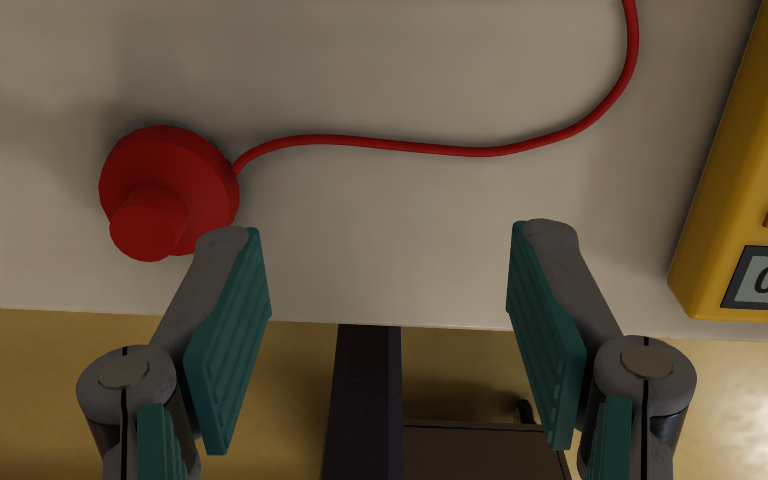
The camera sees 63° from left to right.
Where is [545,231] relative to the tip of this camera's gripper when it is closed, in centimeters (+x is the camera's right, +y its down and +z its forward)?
(3.3, -1.5, -0.4)

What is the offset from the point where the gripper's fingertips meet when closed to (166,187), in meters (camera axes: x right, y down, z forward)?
(-0.083, -0.033, 0.103)

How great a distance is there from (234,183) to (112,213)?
0.163 feet

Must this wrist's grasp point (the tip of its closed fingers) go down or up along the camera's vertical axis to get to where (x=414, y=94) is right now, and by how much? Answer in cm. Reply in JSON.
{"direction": "up", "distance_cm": 6.9}

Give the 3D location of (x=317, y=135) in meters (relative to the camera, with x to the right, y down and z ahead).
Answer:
(-0.027, -0.042, 0.250)

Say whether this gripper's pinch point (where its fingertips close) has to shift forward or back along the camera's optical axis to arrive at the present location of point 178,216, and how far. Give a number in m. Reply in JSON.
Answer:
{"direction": "forward", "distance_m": 0.098}

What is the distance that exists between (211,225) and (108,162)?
45 mm

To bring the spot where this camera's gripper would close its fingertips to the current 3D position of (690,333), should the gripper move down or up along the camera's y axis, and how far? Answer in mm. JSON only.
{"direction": "down", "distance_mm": 33}

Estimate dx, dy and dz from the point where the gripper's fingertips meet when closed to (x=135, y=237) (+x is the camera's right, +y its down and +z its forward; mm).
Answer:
(-91, -14, 93)

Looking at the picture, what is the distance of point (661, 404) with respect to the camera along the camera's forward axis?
92 mm

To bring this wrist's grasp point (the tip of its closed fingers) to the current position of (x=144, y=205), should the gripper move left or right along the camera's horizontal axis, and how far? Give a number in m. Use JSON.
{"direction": "left", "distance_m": 0.086}

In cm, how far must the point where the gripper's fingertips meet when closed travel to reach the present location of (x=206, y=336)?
4.2

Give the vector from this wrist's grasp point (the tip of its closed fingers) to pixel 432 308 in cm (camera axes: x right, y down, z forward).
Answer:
(2.3, 2.0, 16.3)

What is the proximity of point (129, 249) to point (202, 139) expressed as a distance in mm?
51

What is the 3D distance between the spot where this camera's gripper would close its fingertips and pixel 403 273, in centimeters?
15.3

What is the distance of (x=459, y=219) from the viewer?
0.273m

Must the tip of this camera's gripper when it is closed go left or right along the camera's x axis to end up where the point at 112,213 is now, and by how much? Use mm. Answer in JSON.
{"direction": "left", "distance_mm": 109}

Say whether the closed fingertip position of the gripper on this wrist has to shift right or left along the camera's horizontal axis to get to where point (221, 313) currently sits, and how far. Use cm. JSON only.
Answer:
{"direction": "left", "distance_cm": 3.0}

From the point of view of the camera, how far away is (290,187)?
26.6cm

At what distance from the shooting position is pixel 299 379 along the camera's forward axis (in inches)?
59.63
